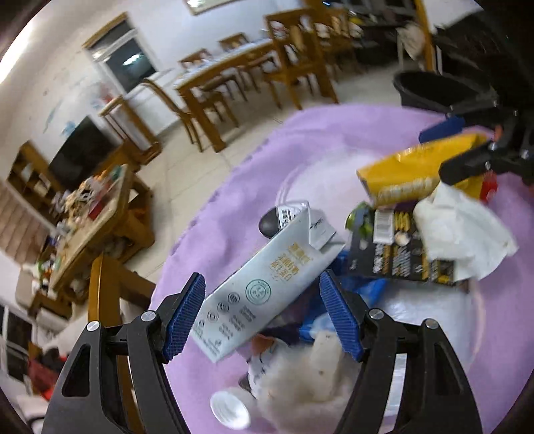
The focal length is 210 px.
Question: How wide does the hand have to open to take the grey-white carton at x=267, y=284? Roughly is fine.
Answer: 36 millimeters

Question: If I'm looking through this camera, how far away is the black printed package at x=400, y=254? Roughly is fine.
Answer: 112 millimeters

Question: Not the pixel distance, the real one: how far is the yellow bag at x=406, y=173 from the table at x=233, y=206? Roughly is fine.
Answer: 174 millimeters

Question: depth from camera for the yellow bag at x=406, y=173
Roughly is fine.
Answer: 115 millimeters

